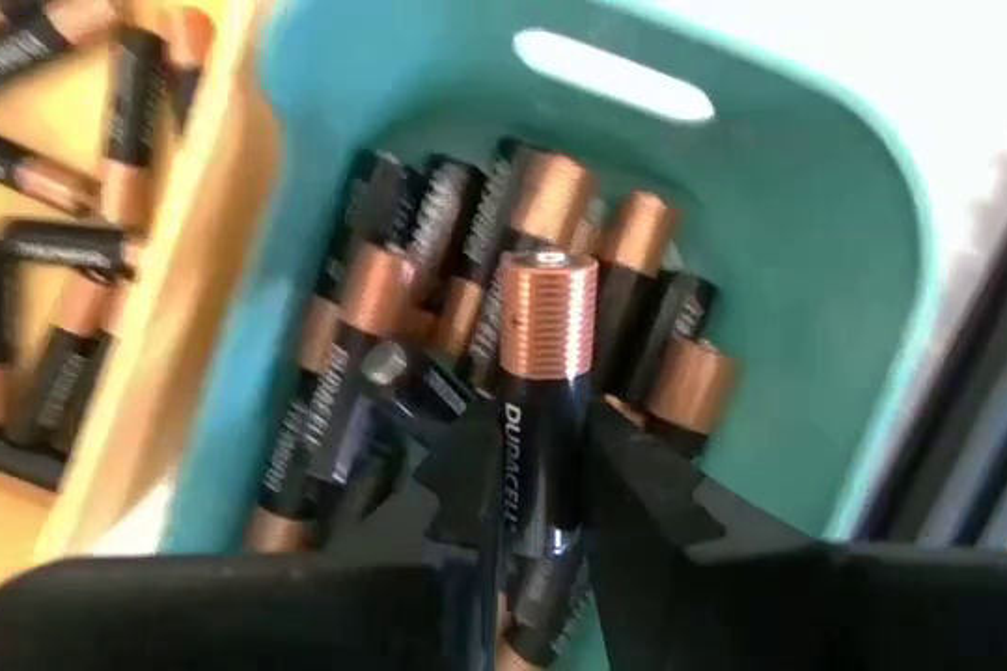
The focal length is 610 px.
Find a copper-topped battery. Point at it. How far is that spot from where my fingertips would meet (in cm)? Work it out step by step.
Where the fingertips would meet: pixel (536, 437), depth ~ 10.9 cm
Copper-topped battery: pixel (549, 278), depth ~ 8.4 cm
Ahead = object depth - fingertip depth = 8.4 - 10.9 = -2.5 cm
Right of the fingertips ~ -0.1 cm
Down from the fingertips ~ -2.6 cm
Straight-line distance = sqrt(ahead**2 + right**2 + down**2) = sqrt((-2.5)**2 + (-0.1)**2 + (-2.6)**2) = 3.6 cm
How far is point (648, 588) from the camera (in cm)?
6.7
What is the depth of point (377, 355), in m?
0.120
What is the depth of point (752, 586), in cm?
4.6
